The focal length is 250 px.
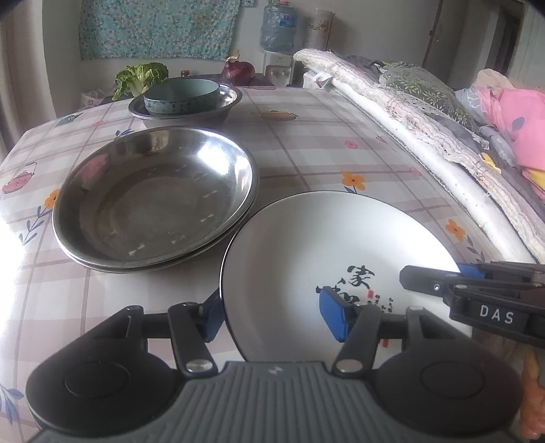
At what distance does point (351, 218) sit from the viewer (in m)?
0.205

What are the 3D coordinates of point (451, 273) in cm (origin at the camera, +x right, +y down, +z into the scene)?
(12.5, 3.0, 14.6)

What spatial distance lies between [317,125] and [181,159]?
9.45 inches

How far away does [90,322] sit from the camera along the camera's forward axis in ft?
0.470

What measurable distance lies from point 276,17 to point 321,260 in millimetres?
1959

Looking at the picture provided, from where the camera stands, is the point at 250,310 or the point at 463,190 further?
the point at 463,190

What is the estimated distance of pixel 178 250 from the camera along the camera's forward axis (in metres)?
0.157

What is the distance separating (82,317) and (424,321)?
214mm

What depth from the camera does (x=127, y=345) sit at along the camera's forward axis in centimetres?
6.2

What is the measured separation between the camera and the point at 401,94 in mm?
480

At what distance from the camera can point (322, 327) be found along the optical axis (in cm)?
15.5

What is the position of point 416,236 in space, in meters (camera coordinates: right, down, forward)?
(0.119, 0.004, 0.189)

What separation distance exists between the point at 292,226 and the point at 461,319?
0.136 metres

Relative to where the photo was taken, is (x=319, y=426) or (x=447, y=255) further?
(x=447, y=255)

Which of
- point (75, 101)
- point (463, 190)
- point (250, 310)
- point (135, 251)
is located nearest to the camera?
point (250, 310)

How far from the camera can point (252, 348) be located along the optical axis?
0.408ft

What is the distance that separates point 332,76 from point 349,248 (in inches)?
24.07

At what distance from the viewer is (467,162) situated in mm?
313

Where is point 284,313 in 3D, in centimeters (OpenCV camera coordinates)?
(0.6, 5.2, 15.5)

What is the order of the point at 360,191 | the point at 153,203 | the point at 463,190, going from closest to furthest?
the point at 153,203 → the point at 360,191 → the point at 463,190

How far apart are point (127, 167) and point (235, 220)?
0.166 meters

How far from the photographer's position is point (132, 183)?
24.3cm

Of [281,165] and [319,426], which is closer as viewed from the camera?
[319,426]
